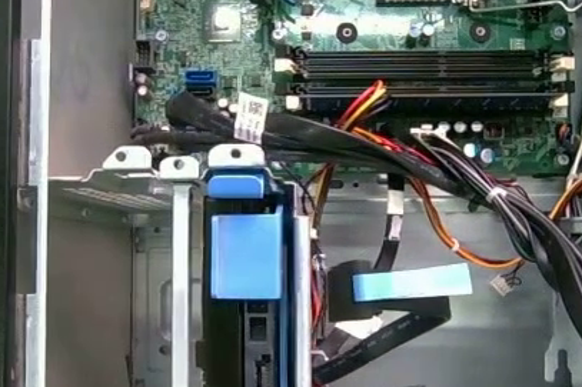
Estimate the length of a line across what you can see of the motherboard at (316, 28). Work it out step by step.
Physical size ≈ 24.4 cm
Endpoints: (136, 28), (569, 28)
Size in the image = 569 − 136 = 433 px
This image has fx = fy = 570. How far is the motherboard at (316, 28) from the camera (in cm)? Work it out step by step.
Depth = focal length × physical size / size in the image = 570 × 24.4 / 433 = 32.1 cm
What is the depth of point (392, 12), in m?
0.319
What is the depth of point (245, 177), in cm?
17.3
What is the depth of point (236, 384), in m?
0.179
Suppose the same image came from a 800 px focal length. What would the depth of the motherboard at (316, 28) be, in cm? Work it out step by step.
Depth = focal length × physical size / size in the image = 800 × 24.4 / 433 = 45.1 cm
